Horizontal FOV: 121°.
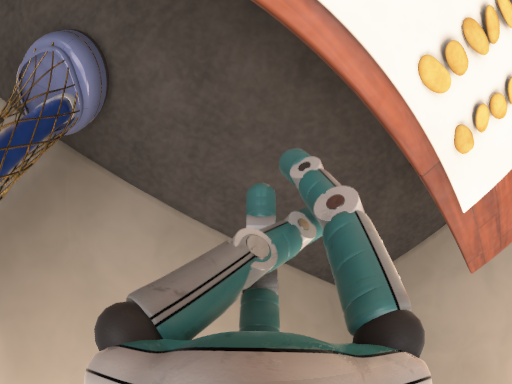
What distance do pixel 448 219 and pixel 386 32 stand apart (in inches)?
21.04

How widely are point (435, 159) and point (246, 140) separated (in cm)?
98.1

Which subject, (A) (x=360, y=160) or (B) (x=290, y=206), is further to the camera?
(B) (x=290, y=206)

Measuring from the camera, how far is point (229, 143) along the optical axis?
127.2cm

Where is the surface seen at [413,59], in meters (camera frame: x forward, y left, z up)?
(0.276, -0.242, 0.203)

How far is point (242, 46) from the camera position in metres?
0.949

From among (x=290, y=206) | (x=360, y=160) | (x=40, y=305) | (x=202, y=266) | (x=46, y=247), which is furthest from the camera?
(x=290, y=206)

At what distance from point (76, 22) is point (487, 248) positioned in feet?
7.146

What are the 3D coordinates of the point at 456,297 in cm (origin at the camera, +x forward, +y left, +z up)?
(135.4, -163.5, -86.0)

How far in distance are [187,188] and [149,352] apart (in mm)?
1488

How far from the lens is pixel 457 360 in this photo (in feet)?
3.439

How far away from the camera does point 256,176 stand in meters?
1.413

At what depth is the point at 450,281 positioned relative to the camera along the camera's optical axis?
147.2cm

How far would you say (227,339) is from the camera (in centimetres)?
3.2

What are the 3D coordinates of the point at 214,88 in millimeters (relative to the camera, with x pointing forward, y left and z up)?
(1076, 199, 497)

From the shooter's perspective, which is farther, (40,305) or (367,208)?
(367,208)

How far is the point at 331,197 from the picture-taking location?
86mm

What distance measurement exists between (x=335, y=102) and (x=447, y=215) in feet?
2.650

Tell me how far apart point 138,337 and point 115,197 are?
1.498 meters

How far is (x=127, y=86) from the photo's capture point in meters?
1.036

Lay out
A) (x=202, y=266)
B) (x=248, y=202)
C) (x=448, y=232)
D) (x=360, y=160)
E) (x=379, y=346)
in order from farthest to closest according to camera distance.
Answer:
(x=448, y=232)
(x=360, y=160)
(x=248, y=202)
(x=202, y=266)
(x=379, y=346)

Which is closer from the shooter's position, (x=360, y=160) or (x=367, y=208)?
(x=360, y=160)

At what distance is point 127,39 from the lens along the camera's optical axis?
880 mm
